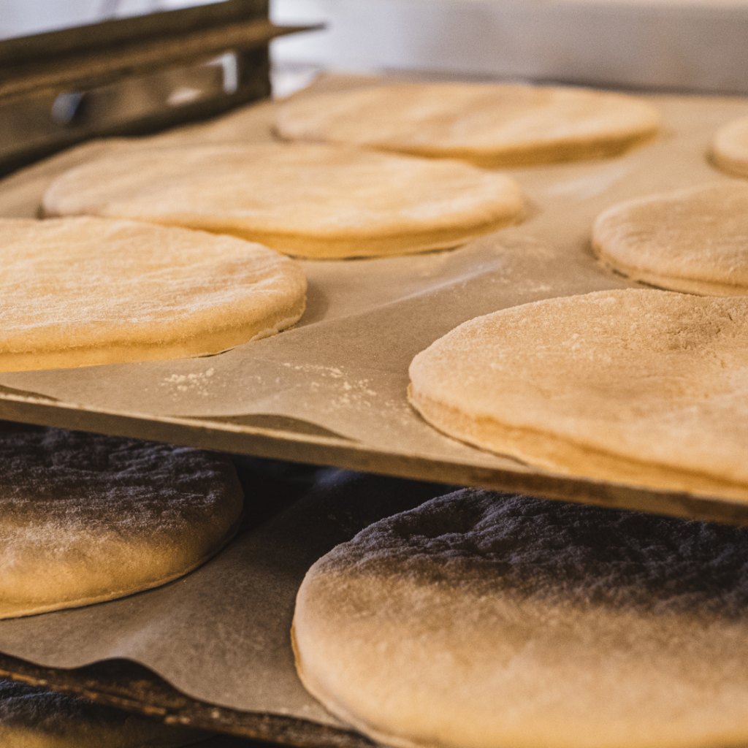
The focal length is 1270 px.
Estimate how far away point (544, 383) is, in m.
0.444
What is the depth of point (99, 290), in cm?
51.6
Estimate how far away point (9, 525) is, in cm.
51.3
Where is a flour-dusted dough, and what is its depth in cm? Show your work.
Pixel: (294, 196)
Edge pixels: (52, 185), (519, 207)
Apparent size = √((519 − 52)² + (207 − 185)²) = 468 px
Real size ≈ 23.0 cm
Depth = focal length × real size / apparent size = 1270 × 23.0 / 468 = 62.4 cm
